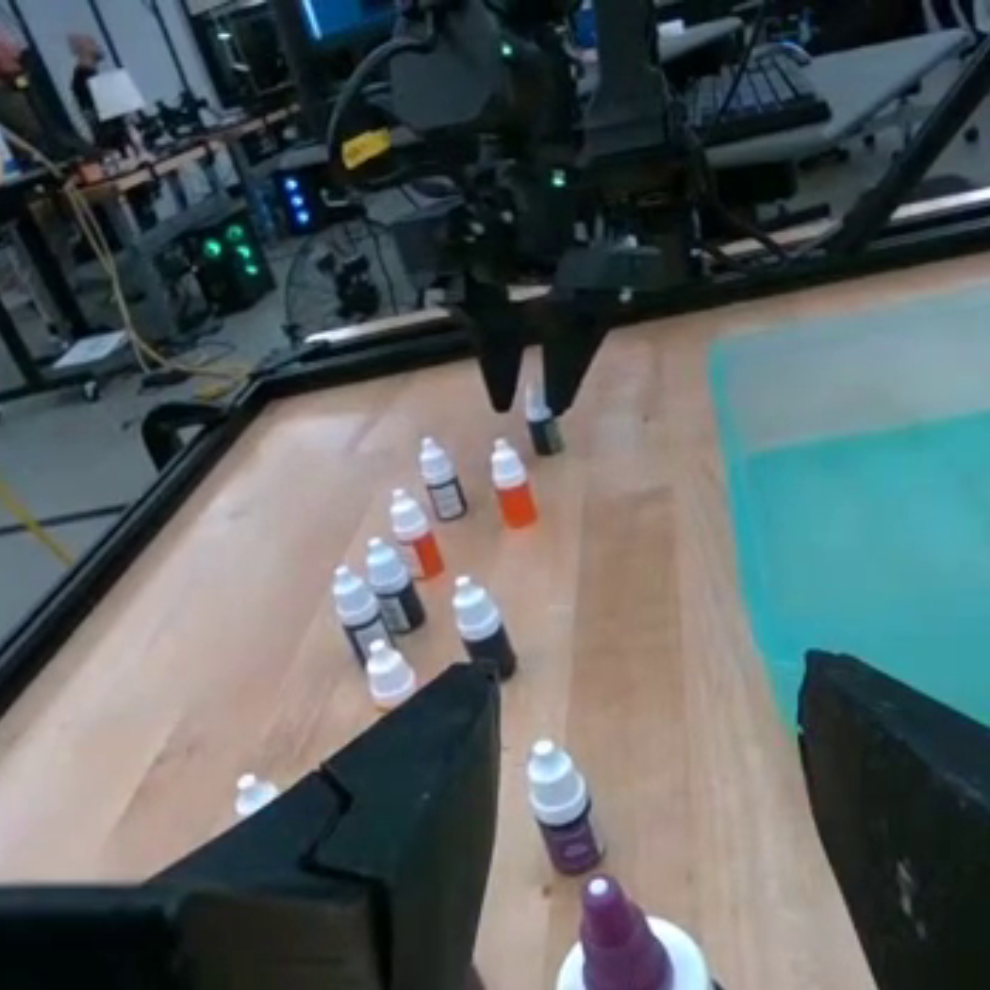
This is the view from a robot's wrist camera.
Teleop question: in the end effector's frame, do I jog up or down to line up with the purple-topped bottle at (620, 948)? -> Down
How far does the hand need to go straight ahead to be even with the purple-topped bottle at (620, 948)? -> Around 0.017 m
